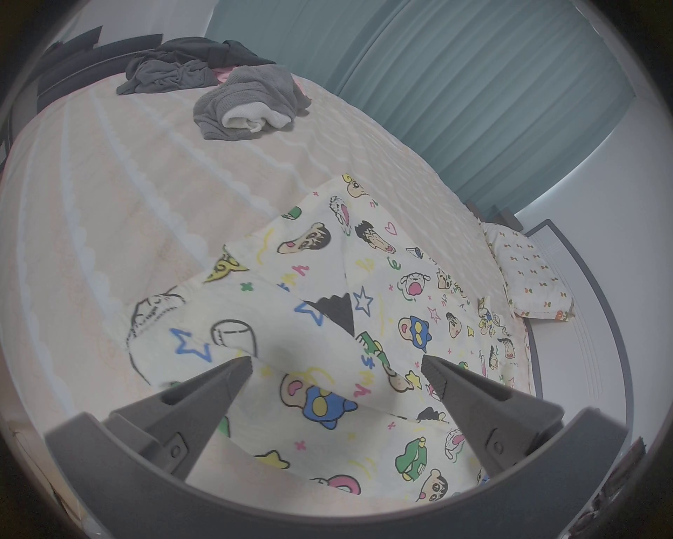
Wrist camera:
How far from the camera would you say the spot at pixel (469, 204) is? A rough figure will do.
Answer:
124 cm
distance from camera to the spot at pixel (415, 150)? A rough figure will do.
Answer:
114 cm
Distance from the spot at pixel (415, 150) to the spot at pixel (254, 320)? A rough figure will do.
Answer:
153 cm
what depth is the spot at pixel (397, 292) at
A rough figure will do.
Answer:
21 cm
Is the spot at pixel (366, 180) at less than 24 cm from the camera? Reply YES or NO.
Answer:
NO
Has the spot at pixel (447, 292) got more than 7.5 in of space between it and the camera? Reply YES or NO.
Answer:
YES
